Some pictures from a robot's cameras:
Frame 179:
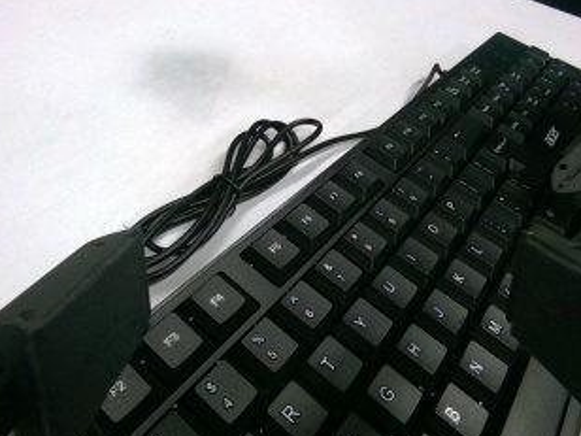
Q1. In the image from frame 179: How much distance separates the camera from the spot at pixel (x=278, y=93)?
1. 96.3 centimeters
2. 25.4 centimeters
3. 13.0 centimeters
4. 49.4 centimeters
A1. 2

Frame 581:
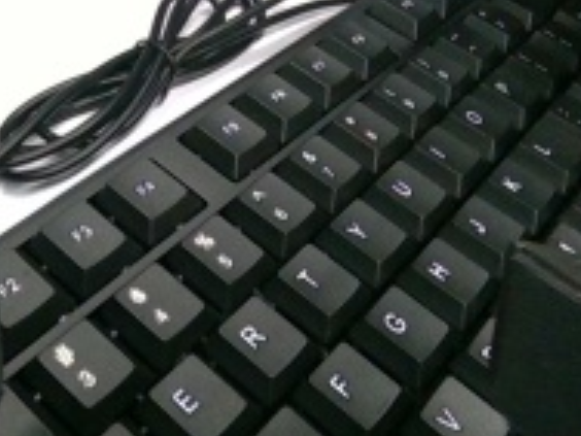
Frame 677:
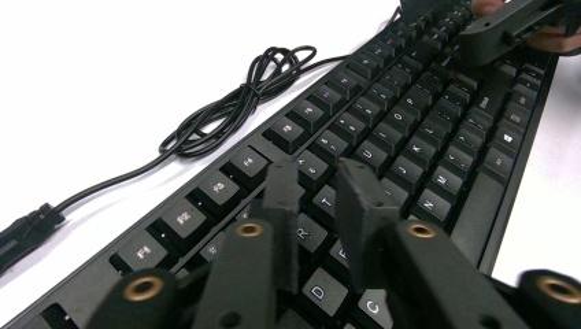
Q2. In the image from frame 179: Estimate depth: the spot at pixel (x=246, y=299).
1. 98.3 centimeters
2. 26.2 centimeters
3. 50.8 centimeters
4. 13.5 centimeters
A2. 4

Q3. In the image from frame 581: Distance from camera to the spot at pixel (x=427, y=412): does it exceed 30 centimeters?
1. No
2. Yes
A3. 1

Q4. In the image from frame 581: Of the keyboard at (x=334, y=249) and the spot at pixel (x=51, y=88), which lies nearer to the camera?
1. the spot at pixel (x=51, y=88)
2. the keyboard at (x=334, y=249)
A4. 2

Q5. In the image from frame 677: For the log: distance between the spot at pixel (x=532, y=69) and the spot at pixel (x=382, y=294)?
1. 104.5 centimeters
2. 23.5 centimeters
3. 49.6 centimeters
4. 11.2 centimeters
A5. 2

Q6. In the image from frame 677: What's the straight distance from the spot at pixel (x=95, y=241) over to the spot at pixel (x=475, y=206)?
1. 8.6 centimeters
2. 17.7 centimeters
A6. 2

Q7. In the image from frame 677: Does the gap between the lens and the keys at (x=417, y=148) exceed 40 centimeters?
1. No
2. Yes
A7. 1

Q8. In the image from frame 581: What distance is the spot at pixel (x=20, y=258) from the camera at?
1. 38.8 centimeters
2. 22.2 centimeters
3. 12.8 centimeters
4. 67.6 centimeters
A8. 3

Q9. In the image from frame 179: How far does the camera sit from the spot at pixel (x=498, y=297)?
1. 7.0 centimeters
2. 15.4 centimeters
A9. 2

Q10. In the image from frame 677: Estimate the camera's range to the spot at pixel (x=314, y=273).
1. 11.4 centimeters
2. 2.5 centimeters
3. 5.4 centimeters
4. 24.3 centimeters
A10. 1

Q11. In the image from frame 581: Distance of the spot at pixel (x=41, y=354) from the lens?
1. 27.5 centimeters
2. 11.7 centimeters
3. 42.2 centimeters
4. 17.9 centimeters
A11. 2

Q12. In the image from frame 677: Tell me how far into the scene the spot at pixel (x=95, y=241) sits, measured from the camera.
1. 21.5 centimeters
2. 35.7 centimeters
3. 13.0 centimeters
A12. 3

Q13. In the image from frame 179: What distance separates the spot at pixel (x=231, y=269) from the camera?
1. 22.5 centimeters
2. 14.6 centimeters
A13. 2

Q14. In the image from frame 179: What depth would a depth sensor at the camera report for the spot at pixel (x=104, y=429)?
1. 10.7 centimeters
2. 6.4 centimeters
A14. 1

